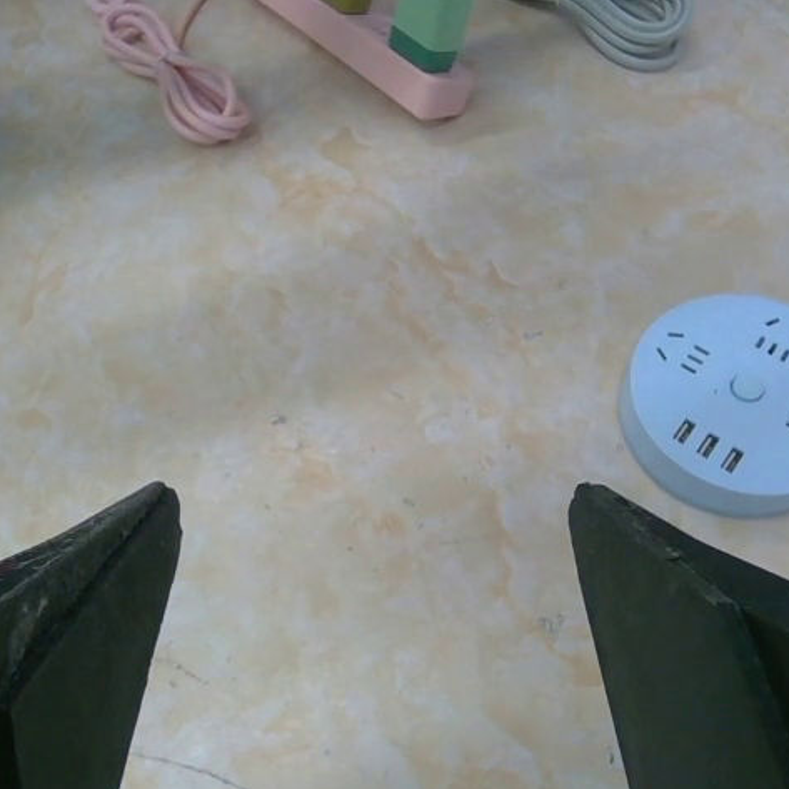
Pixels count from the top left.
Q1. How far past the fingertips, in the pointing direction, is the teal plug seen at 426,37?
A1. About 0.365 meters.

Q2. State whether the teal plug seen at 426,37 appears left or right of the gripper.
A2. Right.

